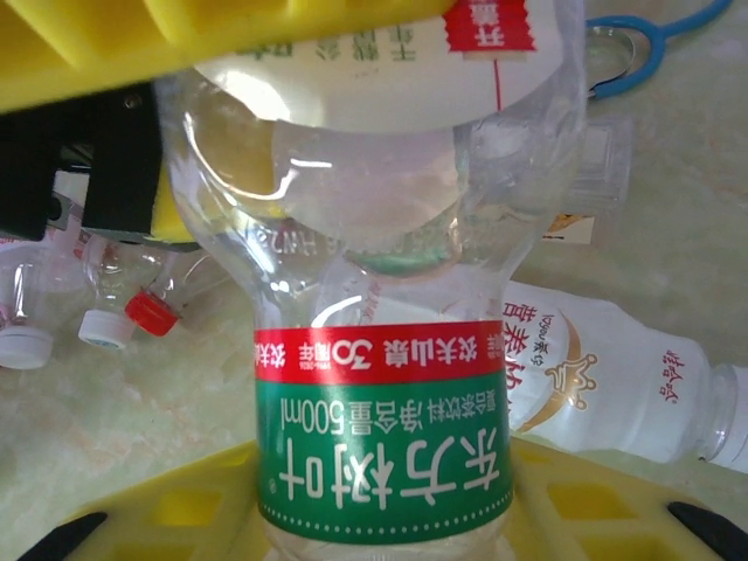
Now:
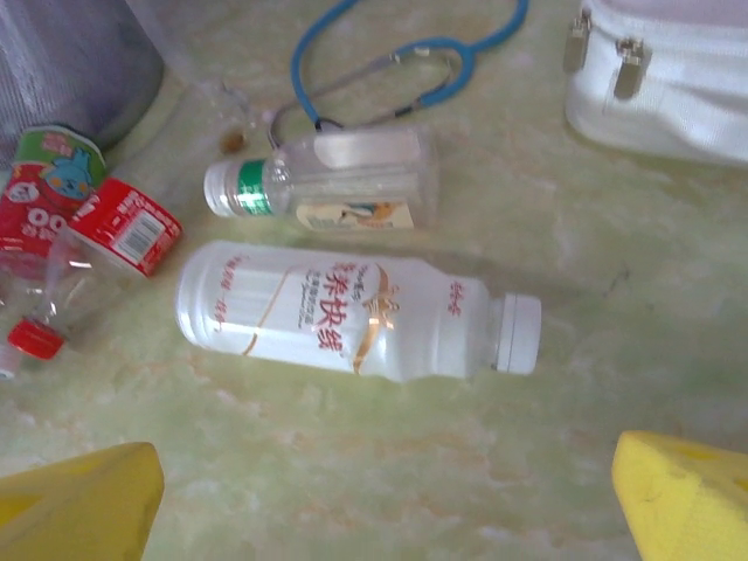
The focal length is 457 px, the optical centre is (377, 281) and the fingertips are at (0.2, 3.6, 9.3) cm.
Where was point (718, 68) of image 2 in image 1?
out of view
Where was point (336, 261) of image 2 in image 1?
[506, 300]
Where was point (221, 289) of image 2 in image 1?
[363, 318]
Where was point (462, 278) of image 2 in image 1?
[670, 339]
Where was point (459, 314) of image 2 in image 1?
[676, 403]
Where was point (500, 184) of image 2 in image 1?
[695, 202]
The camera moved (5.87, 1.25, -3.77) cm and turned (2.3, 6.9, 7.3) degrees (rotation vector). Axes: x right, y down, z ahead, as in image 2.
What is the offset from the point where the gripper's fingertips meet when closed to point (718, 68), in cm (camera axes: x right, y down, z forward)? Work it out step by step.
Same point in image 1: out of view, so can't triangulate
Depth by eye ≈ 23.2 cm
Right of the camera ≈ 17.6 cm
Down from the camera ≈ -11.0 cm
Offset = (right, down, depth) − fingertips = (17.6, -11.0, 23.2) − (0.2, 3.6, 9.3) = (17.4, -14.6, 13.9) cm
Between the fingers? no
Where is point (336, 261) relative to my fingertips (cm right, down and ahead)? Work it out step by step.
Same point in image 1: (506, 300)
Lens distortion: small
With the camera's turn undone = (506, 300) rotated by (-2.3, -6.9, -7.3) degrees = (451, 305)
Disparity in x = 451 − 336 = 115 px
Pixels from centre = 451 − 377 = 74 px
Depth = (focal length × move right − pixels from centre × move ahead) / disparity = (457 × 5.87 − 74 × (-3.77)) / 115 = (2682.59 − (-278.98)) / 115 = 2961.57 / 115 = 25.8 cm
Right of the camera = (x − centre x) × depth / focal length = (336 − 377) × 25.8 / 457 = -2.3 cm
Down from the camera = (y − centre y) × depth / focal length = (261 − 281) × 25.8 / 457 = -1.1 cm
Offset = (right, down, depth) − fingertips = (-2.3, -1.1, 25.8) − (0.2, 3.6, 9.3) = (-2.5, -4.7, 16.5) cm
Between the fingers? no
